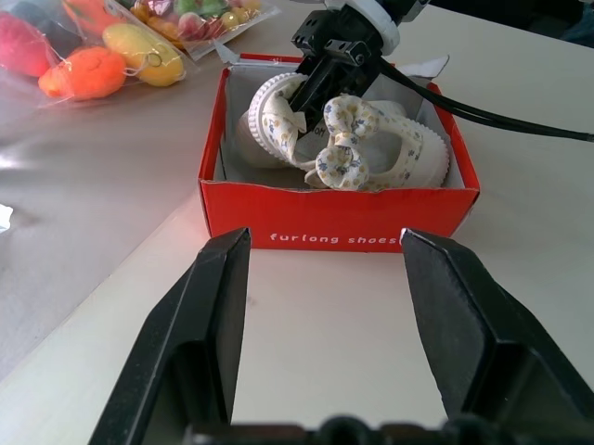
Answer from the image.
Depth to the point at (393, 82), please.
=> 12.1 in
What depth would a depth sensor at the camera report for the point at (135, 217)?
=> 11.1 in
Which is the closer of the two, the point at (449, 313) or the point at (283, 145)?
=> The point at (449, 313)
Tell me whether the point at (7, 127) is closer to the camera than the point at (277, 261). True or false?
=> False
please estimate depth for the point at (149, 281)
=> 10.0 in
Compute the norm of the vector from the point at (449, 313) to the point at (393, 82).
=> 10.9 in
